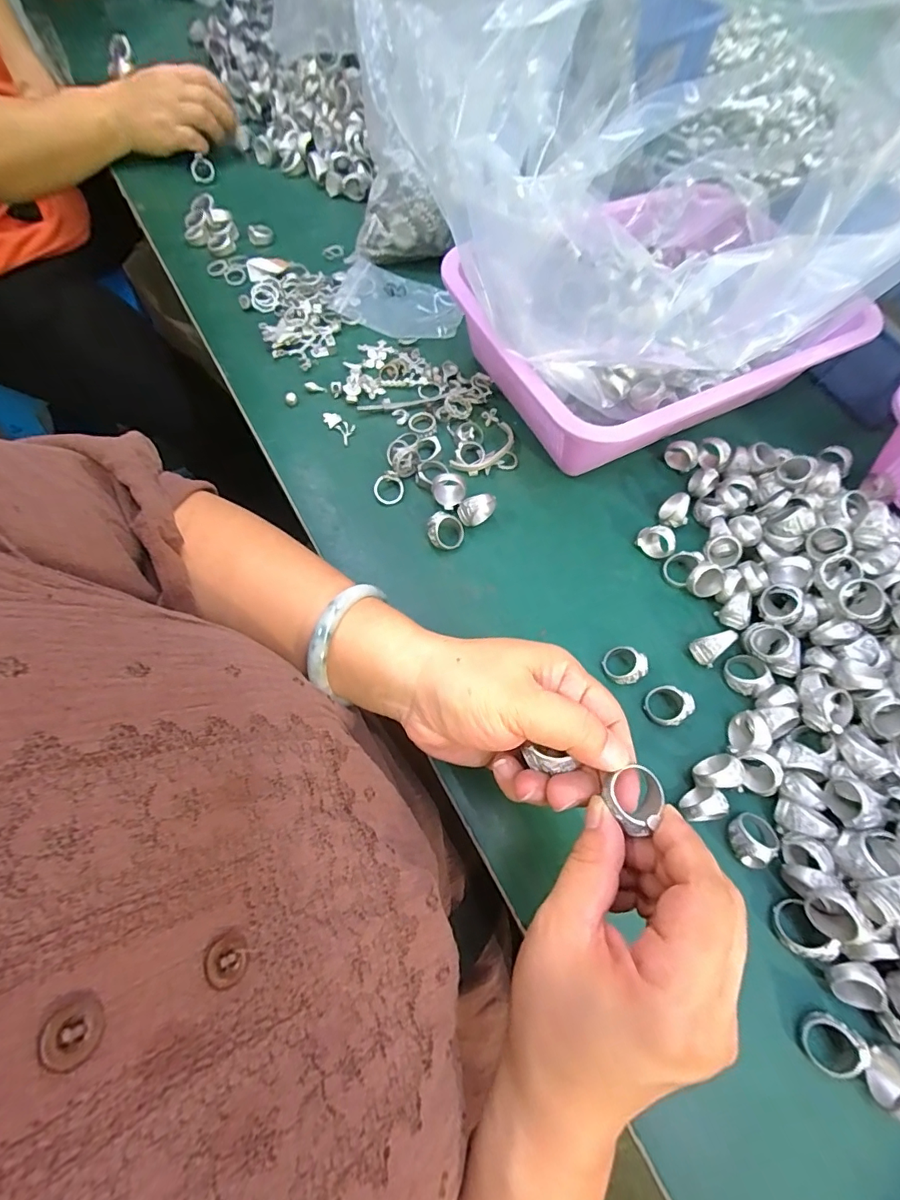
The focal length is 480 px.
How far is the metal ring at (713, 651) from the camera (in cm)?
32.4
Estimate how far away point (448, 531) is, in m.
0.35
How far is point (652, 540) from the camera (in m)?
0.35
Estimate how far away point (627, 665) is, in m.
0.31
